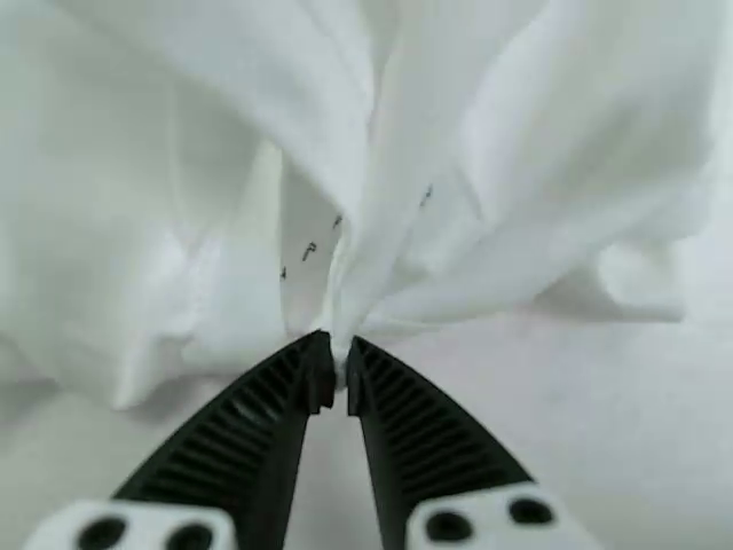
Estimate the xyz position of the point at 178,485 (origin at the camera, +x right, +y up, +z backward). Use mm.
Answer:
(-31, -34, -85)

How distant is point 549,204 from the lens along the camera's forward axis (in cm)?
15.3

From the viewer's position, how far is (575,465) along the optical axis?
0.16 metres

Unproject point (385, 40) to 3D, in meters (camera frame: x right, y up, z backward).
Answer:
(0.005, 0.063, -0.138)

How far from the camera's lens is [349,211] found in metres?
0.15

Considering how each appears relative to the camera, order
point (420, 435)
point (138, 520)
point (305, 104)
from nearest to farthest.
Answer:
point (138, 520) → point (420, 435) → point (305, 104)

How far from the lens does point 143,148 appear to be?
0.16 meters

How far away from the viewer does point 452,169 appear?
147mm

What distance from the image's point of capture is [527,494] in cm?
7.9

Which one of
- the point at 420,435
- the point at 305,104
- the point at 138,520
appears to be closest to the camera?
the point at 138,520

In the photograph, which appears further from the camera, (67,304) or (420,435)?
(67,304)

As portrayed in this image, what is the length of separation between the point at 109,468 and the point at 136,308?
0.06 m

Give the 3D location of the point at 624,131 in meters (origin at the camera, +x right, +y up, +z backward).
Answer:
(0.074, 0.041, -0.148)

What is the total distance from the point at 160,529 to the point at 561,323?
0.12 m

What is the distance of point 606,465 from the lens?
157mm

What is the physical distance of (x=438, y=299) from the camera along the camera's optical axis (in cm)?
15.3

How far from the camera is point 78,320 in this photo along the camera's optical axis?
0.519ft

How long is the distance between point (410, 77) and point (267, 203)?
0.05m

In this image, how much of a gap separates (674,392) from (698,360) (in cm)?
1.1

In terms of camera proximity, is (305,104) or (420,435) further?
(305,104)

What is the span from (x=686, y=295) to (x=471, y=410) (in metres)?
0.07

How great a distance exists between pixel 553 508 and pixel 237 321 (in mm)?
107

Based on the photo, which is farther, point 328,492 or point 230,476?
point 328,492
